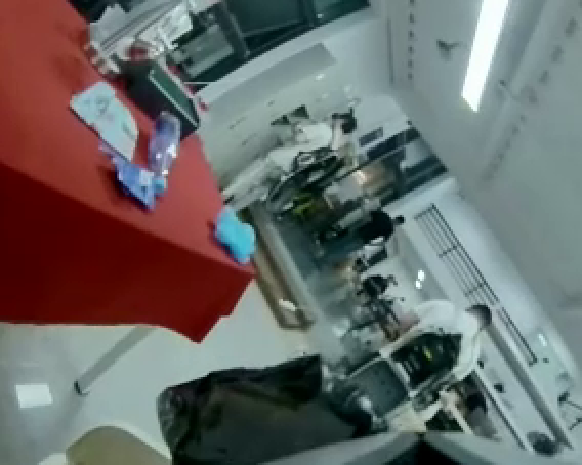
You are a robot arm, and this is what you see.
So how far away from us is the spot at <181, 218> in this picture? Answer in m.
Depth: 0.73 metres.
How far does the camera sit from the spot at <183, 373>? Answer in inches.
Roughly 62 inches from the viewpoint.
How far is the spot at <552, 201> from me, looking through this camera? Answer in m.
2.31 metres or so.
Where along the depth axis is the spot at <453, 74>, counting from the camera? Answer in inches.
Its depth is about 121 inches.
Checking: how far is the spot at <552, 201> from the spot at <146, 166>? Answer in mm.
Estimated: 3232 millimetres.
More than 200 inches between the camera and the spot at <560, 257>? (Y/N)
N
